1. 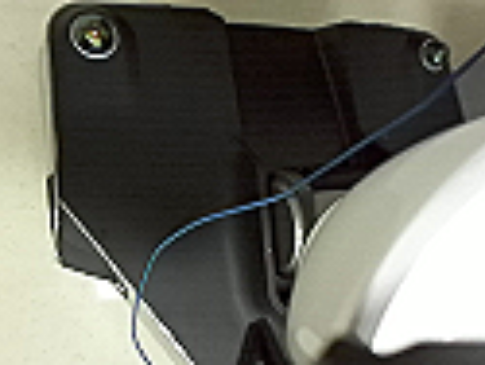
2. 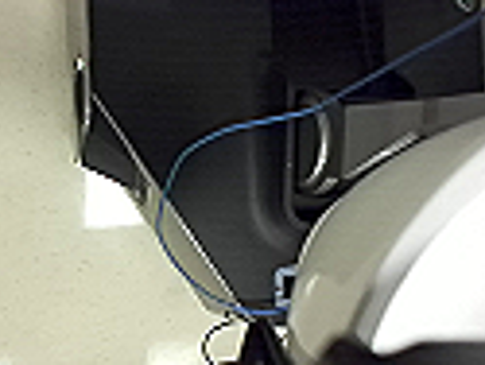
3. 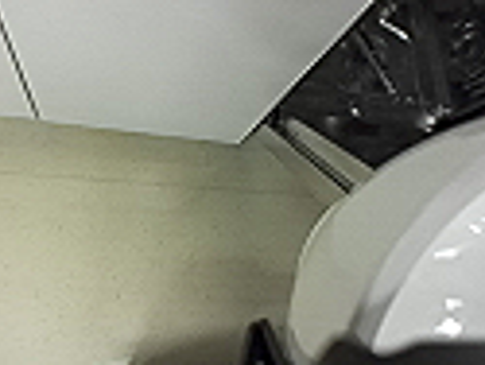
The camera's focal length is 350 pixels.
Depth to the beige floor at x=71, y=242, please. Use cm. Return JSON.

{"value_cm": 80.1}

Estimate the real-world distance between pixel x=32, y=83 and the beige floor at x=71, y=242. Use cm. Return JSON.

{"value_cm": 36.1}

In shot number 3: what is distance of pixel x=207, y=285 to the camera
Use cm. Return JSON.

{"value_cm": 87.8}

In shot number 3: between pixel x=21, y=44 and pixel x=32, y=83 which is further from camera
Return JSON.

{"value": "pixel x=32, y=83"}

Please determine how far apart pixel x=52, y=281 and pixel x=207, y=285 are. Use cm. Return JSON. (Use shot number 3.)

{"value_cm": 35.8}

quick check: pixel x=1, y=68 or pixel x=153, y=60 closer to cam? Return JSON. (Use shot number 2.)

{"value": "pixel x=153, y=60"}

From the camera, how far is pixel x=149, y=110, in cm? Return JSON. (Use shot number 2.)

{"value_cm": 39.3}

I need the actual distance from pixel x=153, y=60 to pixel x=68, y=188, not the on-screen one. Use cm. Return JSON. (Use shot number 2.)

{"value_cm": 38.6}

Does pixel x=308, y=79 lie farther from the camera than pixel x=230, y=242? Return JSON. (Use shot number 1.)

{"value": true}

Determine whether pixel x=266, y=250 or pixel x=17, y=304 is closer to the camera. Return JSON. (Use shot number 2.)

{"value": "pixel x=266, y=250"}

